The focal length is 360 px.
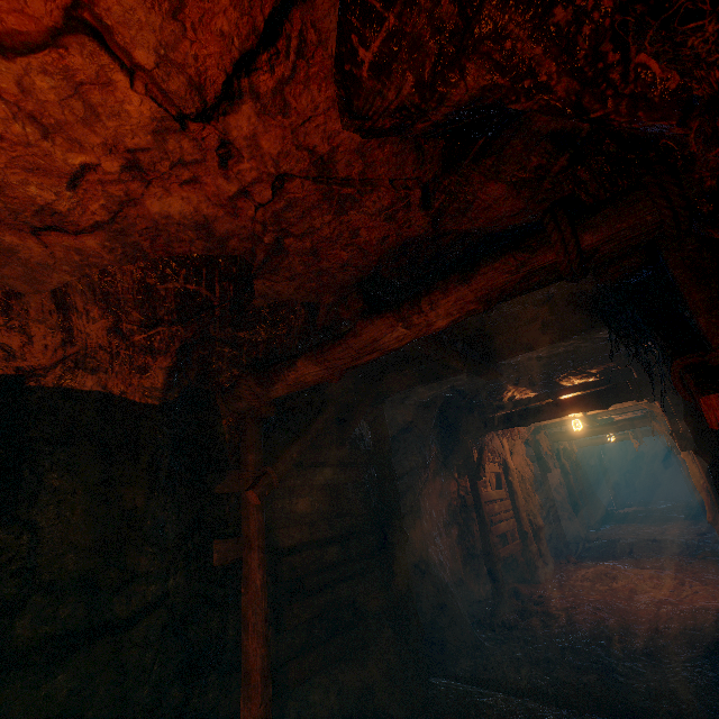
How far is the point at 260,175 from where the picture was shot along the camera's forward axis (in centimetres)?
232

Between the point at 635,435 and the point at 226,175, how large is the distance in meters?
19.7

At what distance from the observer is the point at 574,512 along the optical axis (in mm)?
15422

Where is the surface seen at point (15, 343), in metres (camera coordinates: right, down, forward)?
(-2.95, -0.14, 3.08)

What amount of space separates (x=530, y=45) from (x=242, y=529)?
4.47 m

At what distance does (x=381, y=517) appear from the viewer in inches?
226

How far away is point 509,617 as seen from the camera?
729 centimetres

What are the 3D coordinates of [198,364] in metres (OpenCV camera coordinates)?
(-1.77, 0.06, 3.95)

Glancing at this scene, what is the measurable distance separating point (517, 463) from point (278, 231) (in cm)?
1100

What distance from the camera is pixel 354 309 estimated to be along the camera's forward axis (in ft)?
9.85

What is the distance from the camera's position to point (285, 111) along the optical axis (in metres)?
1.92

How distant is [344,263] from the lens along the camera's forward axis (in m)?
3.18

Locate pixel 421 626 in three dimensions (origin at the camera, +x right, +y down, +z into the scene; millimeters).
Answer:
(908, 3885, 5234)

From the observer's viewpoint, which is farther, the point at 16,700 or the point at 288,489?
the point at 288,489

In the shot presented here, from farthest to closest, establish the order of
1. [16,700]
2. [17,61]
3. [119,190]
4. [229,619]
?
[229,619]
[16,700]
[119,190]
[17,61]

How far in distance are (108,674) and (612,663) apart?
20.5ft

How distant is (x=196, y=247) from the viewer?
9.37 ft

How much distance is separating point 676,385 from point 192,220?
323cm

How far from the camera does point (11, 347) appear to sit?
307cm

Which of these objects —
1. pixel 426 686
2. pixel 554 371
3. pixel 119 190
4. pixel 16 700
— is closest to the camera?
pixel 119 190

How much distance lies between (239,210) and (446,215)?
149 centimetres

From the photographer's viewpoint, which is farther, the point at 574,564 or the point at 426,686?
the point at 574,564

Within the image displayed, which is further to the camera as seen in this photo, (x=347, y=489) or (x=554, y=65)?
(x=347, y=489)
